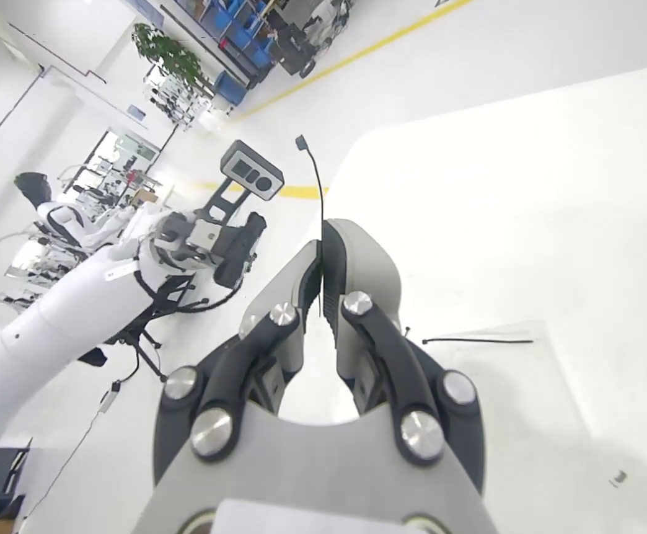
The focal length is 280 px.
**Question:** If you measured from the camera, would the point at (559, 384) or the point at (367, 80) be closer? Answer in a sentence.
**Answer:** The point at (559, 384) is in front.

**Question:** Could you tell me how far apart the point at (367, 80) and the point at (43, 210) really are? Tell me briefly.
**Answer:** About 2.74 m.

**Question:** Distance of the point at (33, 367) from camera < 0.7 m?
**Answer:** Yes.

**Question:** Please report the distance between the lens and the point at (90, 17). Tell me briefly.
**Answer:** 4.38 m from the camera.

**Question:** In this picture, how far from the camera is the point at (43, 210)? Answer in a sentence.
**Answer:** It's about 2.02 m away.

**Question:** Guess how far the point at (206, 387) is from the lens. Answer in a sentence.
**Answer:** Its depth is about 0.07 m.

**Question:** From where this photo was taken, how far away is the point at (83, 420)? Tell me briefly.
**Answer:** About 3.09 m from the camera.

